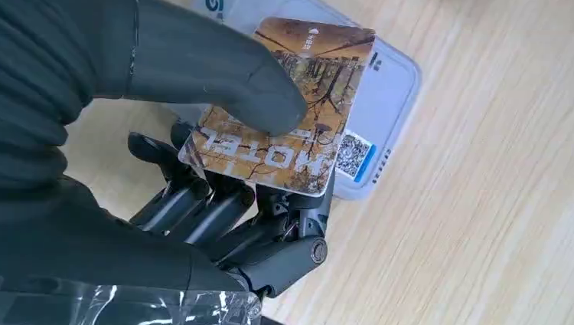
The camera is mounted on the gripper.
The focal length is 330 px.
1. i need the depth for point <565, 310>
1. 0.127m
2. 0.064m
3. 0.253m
3.
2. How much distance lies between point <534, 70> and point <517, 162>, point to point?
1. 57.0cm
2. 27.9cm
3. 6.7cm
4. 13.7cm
3.
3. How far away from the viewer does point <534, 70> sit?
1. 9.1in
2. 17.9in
1.
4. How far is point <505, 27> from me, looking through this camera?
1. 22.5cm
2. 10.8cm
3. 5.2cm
1.
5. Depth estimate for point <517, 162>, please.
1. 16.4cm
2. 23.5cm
2.
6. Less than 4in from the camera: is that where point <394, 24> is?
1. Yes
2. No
2.
